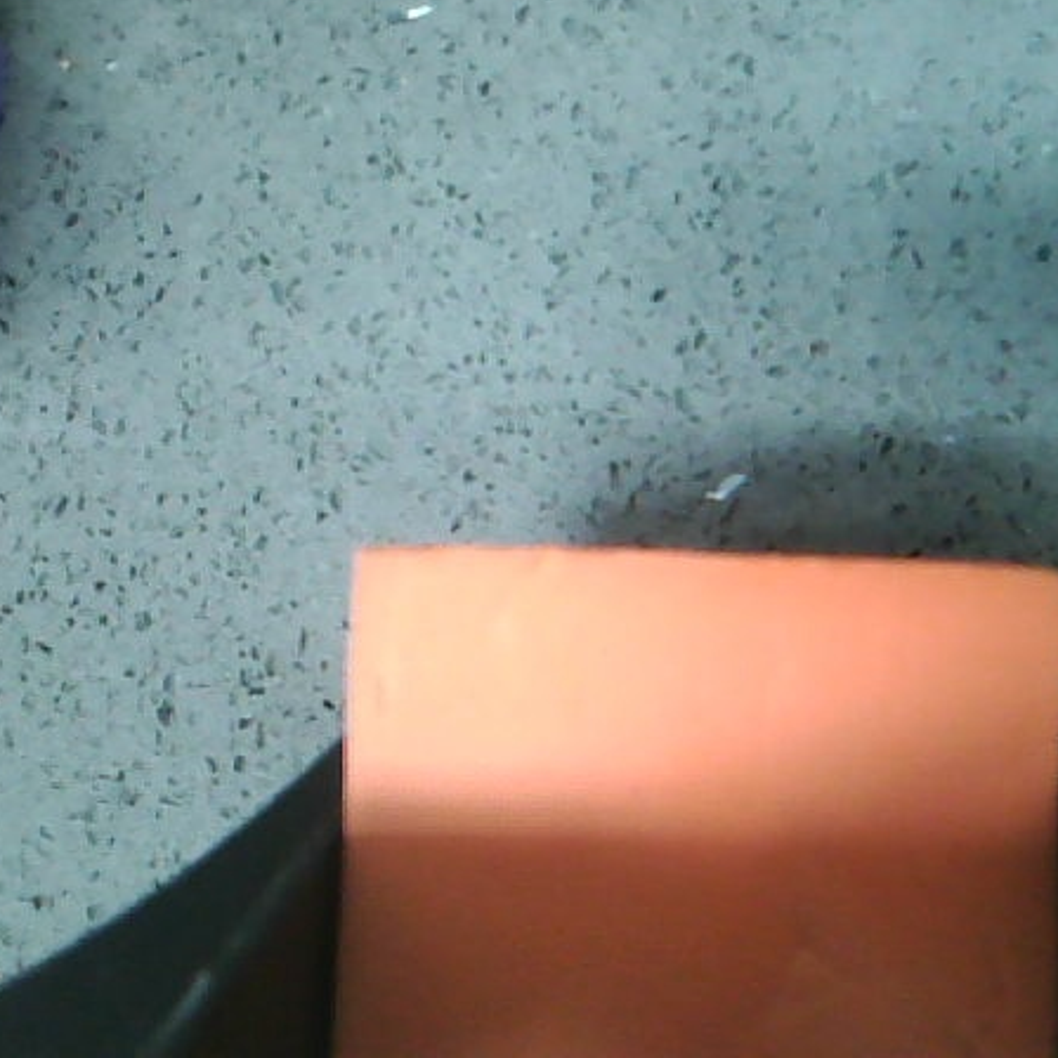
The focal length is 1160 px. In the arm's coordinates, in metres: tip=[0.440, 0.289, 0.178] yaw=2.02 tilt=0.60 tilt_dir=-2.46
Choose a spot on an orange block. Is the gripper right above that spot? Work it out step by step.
Orange block: at (683, 804)
Where the gripper would land: (723, 782)
Error right in the picture ≈ 0.002 m
Error up in the picture ≈ 0.000 m
Picture right, in the arm's axes = (cos(yaw), sin(yaw)) = (cos(2.02), sin(2.02)) = (-0.434, 0.901)
Picture up, in the arm's axes = (-sin(yaw), cos(yaw)) = (-0.901, -0.434)
Move = error right × picture right + error up × picture up = 0.002 × (-0.434, 0.901) + 0.000 × (-0.901, -0.434) = (-0.001, 0.002) m
Target = tip + move = (0.440, 0.289) + (-0.001, 0.002) = (0.439, 0.291) m
Length of the move = √((-0.001)² + 0.002²) = 0.002 m
Lined up (within 0.02 m)? 0.002 < 0.02, so yes
